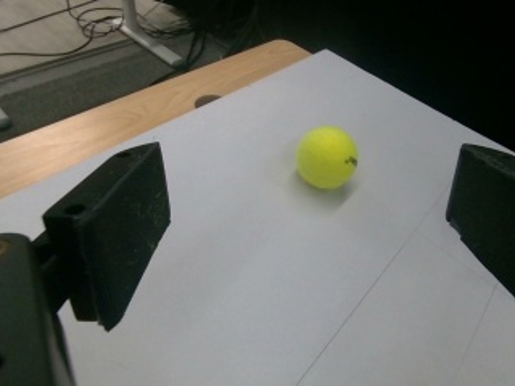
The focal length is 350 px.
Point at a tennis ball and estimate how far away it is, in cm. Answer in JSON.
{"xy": [327, 148], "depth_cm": 34.9}
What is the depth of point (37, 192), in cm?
32.5
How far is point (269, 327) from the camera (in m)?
0.280
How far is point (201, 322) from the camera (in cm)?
27.2
